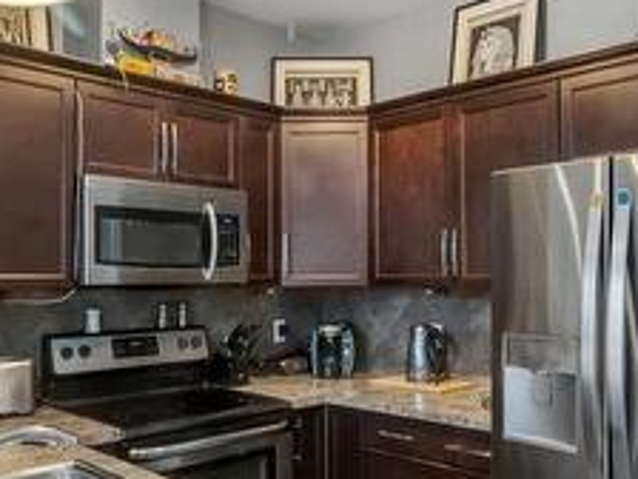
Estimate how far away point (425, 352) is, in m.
3.117
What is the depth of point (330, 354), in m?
3.332
